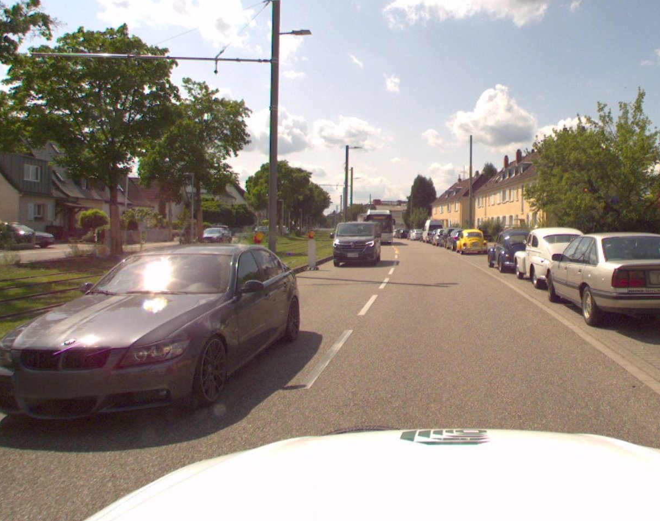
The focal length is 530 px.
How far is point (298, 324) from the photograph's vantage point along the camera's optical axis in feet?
26.3

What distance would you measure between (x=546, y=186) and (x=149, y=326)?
34.0m

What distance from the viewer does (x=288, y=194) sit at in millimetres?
71890

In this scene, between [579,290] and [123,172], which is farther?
[123,172]

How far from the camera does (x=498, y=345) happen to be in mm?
6734

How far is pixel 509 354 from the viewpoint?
6.25 metres

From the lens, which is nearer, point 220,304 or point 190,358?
point 190,358

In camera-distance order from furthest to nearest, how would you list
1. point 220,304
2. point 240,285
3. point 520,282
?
point 520,282 > point 240,285 > point 220,304

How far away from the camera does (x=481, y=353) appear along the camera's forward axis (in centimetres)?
640

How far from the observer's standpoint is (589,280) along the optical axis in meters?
7.52

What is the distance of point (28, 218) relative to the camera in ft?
145

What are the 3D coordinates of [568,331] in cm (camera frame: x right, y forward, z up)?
(356, 739, -106)

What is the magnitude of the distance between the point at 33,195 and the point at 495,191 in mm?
44746

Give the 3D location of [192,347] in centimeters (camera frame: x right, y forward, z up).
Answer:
(-116, 516, -76)

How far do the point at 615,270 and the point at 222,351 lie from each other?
200 inches

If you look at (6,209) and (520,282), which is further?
(6,209)

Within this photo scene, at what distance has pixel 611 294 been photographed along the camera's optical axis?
6.70 metres

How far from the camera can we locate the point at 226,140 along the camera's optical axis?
36.7 m

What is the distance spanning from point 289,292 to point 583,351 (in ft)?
12.7

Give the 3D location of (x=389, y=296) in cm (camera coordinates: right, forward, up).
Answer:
(147, 1241, -83)

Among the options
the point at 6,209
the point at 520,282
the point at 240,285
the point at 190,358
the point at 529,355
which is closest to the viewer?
the point at 190,358

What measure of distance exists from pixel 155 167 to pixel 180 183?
191 cm

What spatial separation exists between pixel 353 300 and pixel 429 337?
449cm
